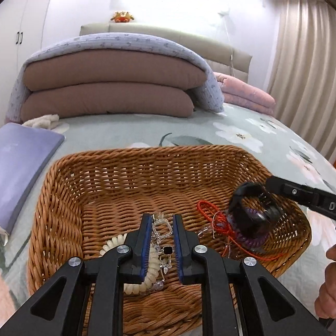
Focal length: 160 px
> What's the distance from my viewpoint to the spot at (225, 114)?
73.0 cm
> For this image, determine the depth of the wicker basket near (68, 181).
15.9 cm
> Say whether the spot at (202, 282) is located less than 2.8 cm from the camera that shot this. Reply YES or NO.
NO
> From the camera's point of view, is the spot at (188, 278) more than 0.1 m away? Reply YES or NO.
NO
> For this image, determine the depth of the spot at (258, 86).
176.0 cm
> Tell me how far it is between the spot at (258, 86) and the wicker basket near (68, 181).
241.1 cm
